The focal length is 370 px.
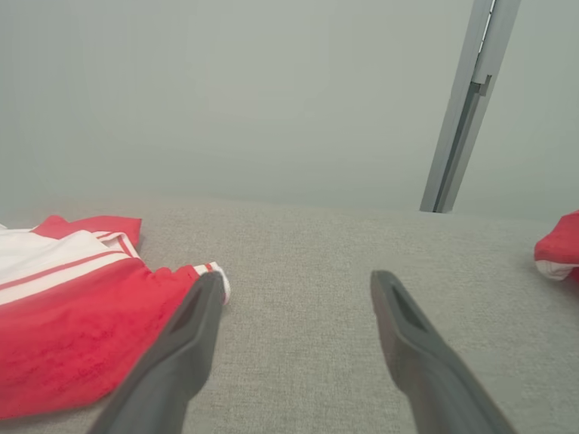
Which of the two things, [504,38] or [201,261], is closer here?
[201,261]

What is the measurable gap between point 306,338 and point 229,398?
62 millimetres

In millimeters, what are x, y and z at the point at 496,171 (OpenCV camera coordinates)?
(398, -87, 708)

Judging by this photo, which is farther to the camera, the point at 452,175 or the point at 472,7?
the point at 452,175

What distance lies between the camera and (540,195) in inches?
28.39

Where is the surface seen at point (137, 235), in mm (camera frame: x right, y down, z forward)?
(-127, 16, 317)

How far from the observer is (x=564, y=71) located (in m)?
0.640

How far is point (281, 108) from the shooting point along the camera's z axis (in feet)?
2.206

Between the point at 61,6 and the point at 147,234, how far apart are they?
496 millimetres

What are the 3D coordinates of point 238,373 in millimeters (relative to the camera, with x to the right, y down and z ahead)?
(-29, 90, 208)

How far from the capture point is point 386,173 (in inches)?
28.01

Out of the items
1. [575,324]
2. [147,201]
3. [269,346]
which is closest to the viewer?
[269,346]

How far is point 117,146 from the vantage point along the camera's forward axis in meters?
0.707

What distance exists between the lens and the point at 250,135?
69.2cm

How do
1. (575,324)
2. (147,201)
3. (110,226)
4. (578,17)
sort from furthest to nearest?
1. (578,17)
2. (147,201)
3. (110,226)
4. (575,324)

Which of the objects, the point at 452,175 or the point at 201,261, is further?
the point at 452,175

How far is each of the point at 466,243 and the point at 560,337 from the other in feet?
0.438

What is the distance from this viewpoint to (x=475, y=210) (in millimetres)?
738

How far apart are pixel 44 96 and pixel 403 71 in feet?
2.027

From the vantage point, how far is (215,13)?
2.028 feet

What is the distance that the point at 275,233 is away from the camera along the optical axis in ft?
1.177

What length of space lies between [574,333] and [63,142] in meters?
0.800

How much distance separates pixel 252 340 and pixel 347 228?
7.25 inches
